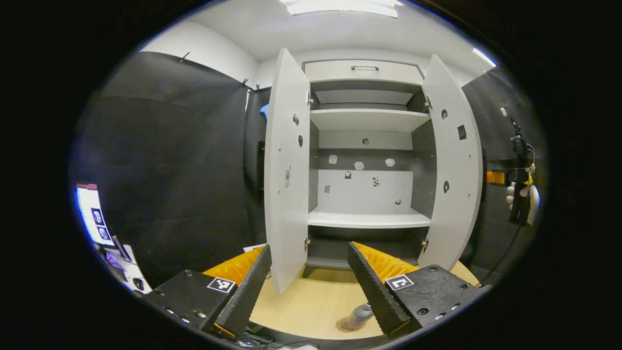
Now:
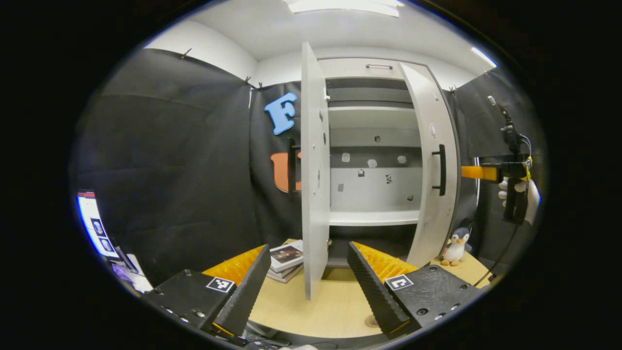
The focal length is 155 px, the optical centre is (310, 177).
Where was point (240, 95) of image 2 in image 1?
[237, 96]
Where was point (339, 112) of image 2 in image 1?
[327, 114]
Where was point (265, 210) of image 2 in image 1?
[257, 208]
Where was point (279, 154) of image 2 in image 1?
hidden
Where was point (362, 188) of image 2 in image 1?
[349, 190]
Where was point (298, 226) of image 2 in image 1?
hidden
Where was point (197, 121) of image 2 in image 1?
[194, 122]
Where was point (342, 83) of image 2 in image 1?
[333, 86]
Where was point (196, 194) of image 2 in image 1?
[191, 190]
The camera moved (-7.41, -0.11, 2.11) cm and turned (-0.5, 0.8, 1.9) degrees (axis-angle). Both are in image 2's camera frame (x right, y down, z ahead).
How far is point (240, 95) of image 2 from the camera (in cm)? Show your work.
Same point in image 1: (237, 96)
Lens distortion: too large to triangulate
Depth ≈ 82.7 cm
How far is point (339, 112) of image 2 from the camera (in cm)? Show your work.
Same point in image 1: (327, 114)
Lens distortion: too large to triangulate
Depth ≈ 51.4 cm
